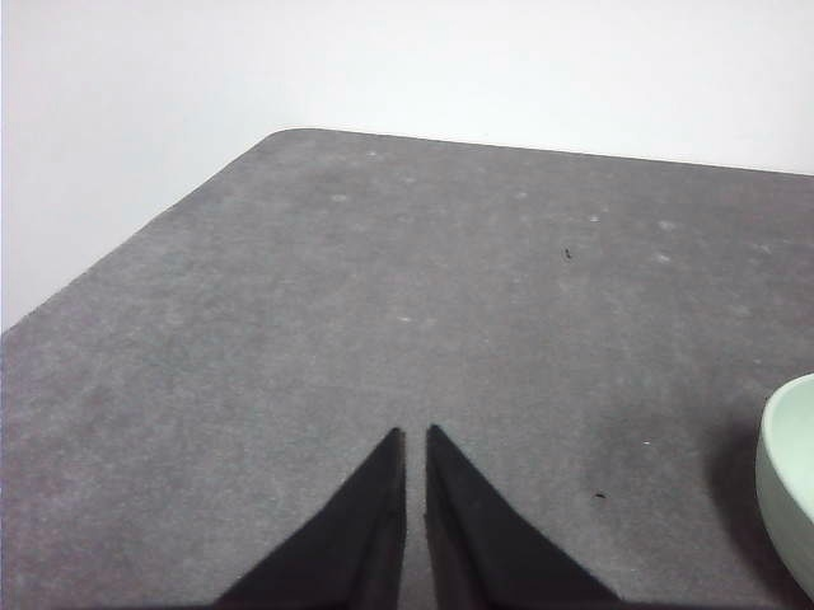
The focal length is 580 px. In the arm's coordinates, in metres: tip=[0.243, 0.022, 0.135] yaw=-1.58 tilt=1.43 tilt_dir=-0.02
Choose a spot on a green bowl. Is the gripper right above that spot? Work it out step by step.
Green bowl: pixel (791, 489)
Where the gripper would land: below the picture
Offset right in the picture ≈ 0.132 m
Offset up in the picture ≈ 0.050 m
Picture right, in the arm's axes = (cos(yaw), sin(yaw)) = (cos(-1.58), sin(-1.58)) = (-0.009, -1.000)
Picture up, in the arm's axes = (-sin(yaw), cos(yaw)) = (1.000, -0.009)
Move = offset right × picture right + offset up × picture up = 0.132 × (-0.009, -1.000) + 0.050 × (1.000, -0.009) = (0.049, -0.132) m
New position = tip + move = (0.243, 0.022) + (0.049, -0.132) = (0.292, -0.110) m
Distance to move = √(0.049² + (-0.132)²) = 0.141 m
Lined up (within 0.02 m)? 0.141 ≥ 0.02, so no
